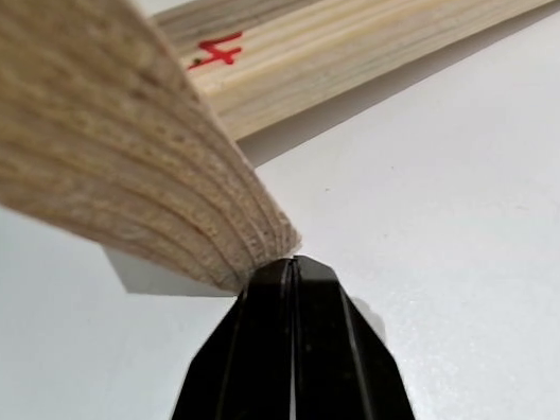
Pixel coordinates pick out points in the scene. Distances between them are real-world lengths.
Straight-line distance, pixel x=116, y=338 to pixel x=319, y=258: 2.7 inches.
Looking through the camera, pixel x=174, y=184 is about 2.6 inches away.
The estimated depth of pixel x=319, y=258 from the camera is 4.1 inches.
